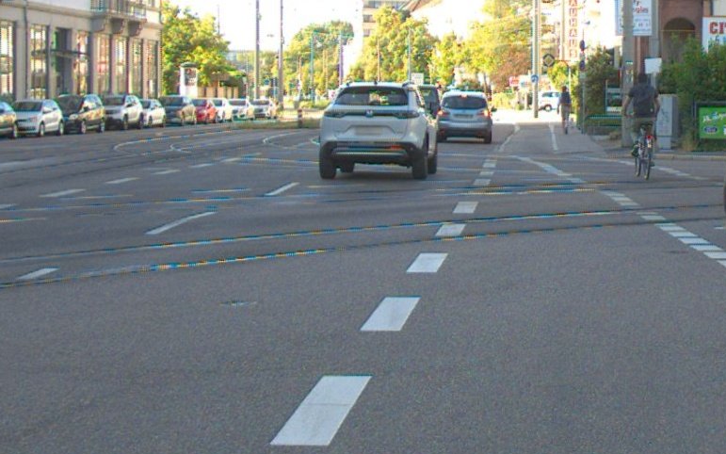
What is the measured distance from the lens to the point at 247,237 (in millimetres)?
15927

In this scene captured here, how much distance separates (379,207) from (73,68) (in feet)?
199

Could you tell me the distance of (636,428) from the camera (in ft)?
22.1

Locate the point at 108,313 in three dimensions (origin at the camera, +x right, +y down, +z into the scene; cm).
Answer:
(-167, 54, 1059)

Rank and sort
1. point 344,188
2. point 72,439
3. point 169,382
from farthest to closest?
1. point 344,188
2. point 169,382
3. point 72,439

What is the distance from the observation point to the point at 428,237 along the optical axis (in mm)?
15714

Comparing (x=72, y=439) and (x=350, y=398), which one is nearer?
(x=72, y=439)

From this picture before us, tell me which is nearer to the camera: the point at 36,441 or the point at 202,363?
the point at 36,441

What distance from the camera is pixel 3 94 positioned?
2706 inches

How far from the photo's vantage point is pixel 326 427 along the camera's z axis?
6.92 m

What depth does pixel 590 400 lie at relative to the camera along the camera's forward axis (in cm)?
739

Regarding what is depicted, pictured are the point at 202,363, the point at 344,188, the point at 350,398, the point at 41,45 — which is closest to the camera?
the point at 350,398

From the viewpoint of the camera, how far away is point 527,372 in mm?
8104

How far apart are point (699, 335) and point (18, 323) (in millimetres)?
4284

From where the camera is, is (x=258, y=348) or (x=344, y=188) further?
(x=344, y=188)

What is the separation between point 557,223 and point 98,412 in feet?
33.8

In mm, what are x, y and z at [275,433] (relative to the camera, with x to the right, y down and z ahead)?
(-367, 844, 6773)

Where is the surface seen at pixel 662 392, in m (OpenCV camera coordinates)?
(1.48, 0.79, 7.52)

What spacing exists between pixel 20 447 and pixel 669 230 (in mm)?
10611

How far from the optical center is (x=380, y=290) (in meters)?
11.5

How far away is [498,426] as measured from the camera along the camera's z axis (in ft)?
22.5

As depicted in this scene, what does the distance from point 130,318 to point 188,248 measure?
469 centimetres

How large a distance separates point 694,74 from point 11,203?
70.5 feet
